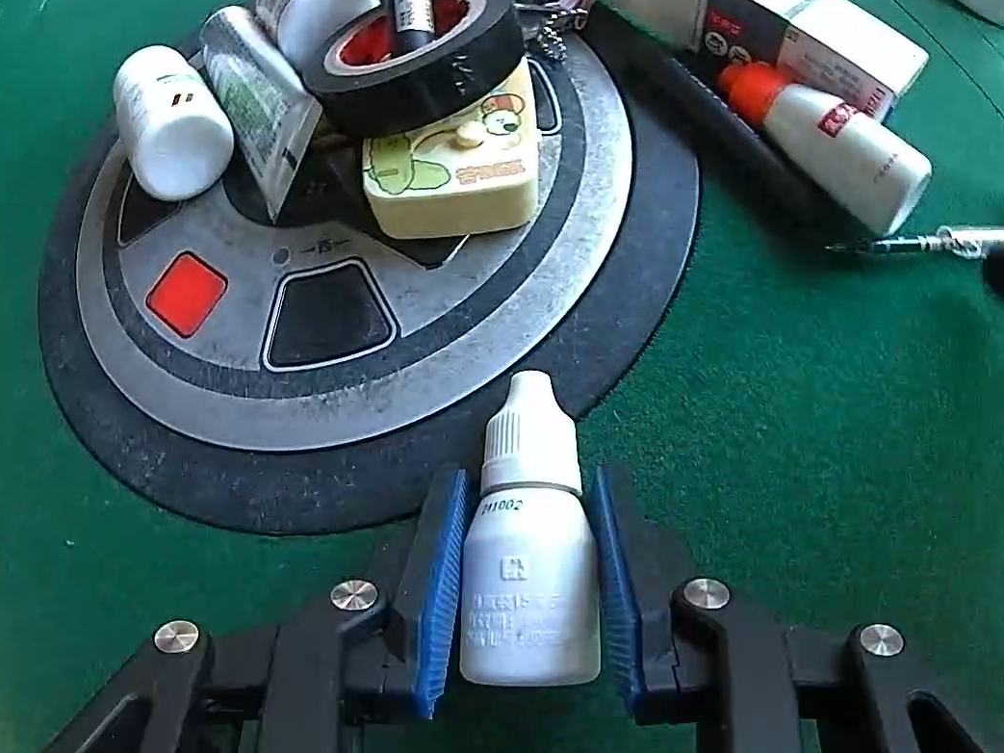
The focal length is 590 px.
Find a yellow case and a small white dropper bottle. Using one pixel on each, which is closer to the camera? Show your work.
Yellow case: pixel (454, 166), depth ≈ 14.8 cm
Small white dropper bottle: pixel (531, 580), depth ≈ 10.0 cm
Compare the depths: 10.0 < 14.8
Closer to the camera: small white dropper bottle
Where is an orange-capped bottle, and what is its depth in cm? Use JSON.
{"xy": [839, 146], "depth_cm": 13.7}
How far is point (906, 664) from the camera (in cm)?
6.0
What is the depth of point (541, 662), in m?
0.092
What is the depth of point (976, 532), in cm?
12.1
